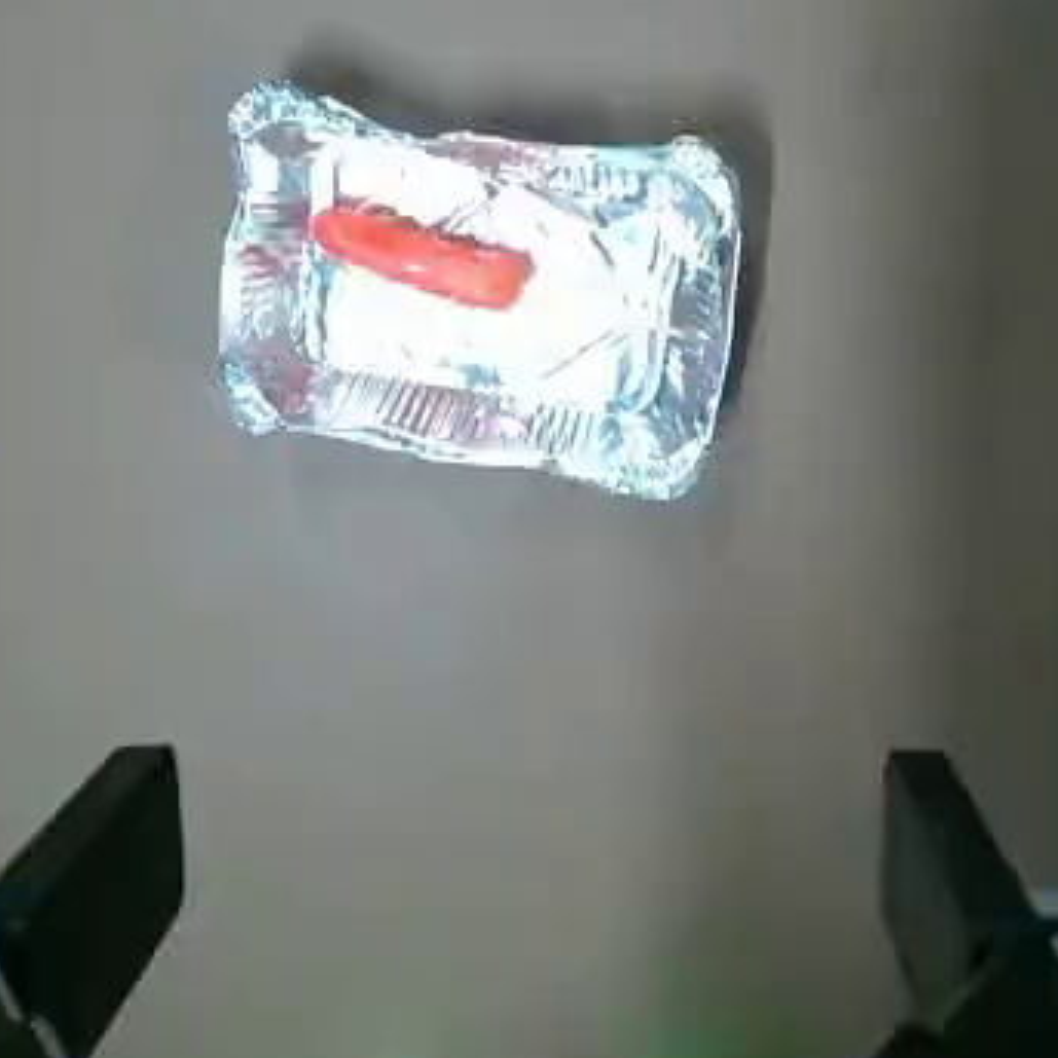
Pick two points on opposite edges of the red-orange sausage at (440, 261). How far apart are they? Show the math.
Real size ≈ 10.0 cm
Opposite edges: (312, 221), (521, 287)
Size in pixels = √((521 − 312)² + (287 − 221)²) = 219 px
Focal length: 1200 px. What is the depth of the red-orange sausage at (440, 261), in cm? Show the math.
Depth = focal length × real size / size in pixels = 1200 × 10.0 / 219 = 54.8 cm
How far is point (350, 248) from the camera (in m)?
0.54
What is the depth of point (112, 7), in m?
0.54
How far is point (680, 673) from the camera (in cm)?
60.2
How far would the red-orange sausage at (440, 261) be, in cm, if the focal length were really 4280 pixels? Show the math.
Depth = focal length × real size / size in pixels = 4280 × 10.0 / 219 = 195.4 cm
